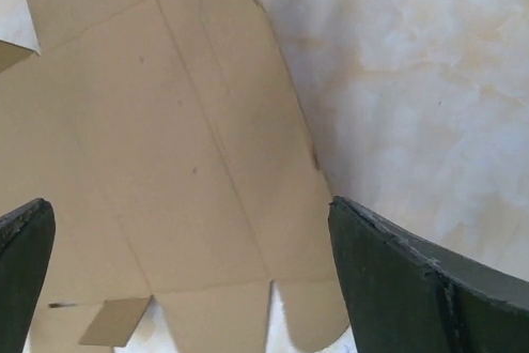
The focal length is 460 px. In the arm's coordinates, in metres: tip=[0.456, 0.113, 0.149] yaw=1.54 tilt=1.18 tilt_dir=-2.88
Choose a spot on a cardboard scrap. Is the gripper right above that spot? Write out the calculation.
Cardboard scrap: at (138, 125)
Where the gripper would land: (330, 223)
Gap right in the image ≈ -0.093 m
Gap up in the image ≈ 0.056 m
Image right, in the arm's axes = (cos(yaw), sin(yaw)) = (cos(1.54), sin(1.54)) = (0.031, 1.000)
Image up, in the arm's axes = (-sin(yaw), cos(yaw)) = (-1.000, 0.031)
Move = gap right * image right + gap up * image up = -0.093 * (0.031, 1.000) + 0.056 * (-1.000, 0.031) = (-0.059, -0.091) m
Goal = tip + move = (0.456, 0.113) + (-0.059, -0.091) = (0.397, 0.022) m
Length of the move = sqrt((-0.059)^2 + (-0.091)^2) = 0.108 m
Lined up (within 0.02 m)? 0.108 >= 0.02, so no
